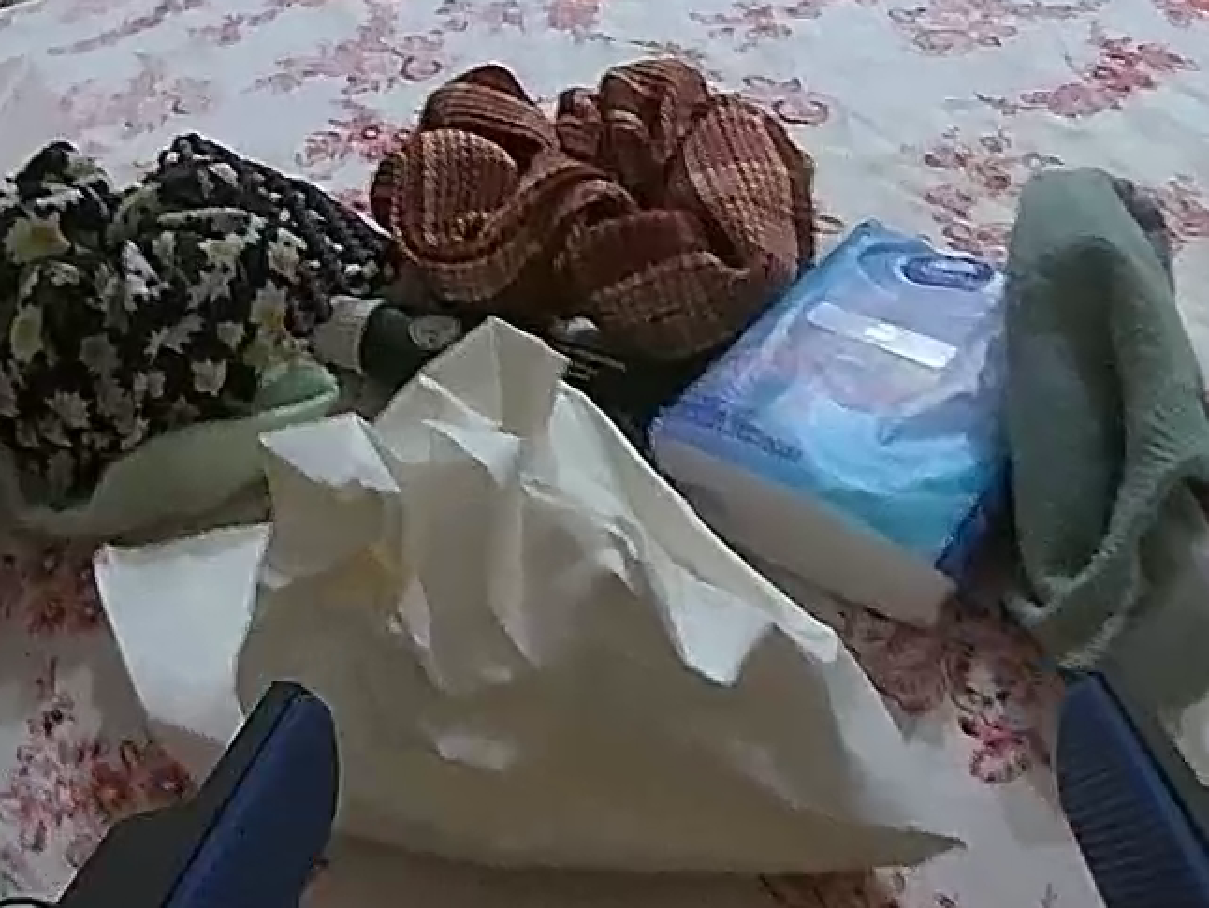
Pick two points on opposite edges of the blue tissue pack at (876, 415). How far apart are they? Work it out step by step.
Actual size ≈ 5.0 cm
Edges: (723, 354), (1001, 465)
Apparent size = sqrt((1001 - 723)^2 + (465 - 354)^2) = 299 px
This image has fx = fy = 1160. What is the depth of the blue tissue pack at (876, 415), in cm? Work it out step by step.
Depth = focal length * actual size / apparent size = 1160 * 5.0 / 299 = 19.4 cm
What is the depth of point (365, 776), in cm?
14.0
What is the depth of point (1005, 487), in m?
0.18
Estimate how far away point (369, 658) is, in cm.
13.6
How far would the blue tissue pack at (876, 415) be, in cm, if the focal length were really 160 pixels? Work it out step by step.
Depth = focal length * actual size / apparent size = 160 * 5.0 / 299 = 2.7 cm
